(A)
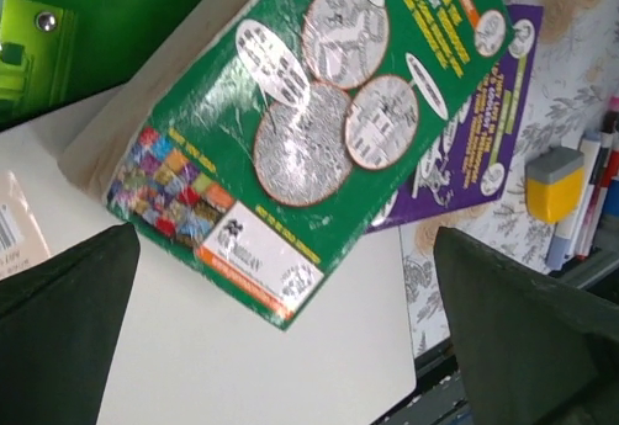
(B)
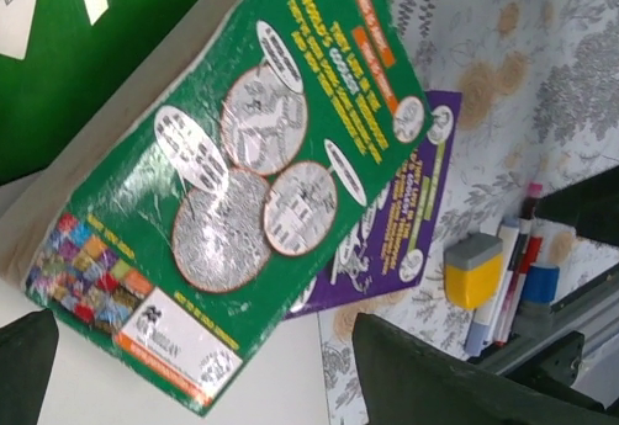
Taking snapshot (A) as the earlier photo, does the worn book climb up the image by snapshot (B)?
no
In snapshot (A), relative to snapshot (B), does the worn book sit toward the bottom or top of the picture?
top
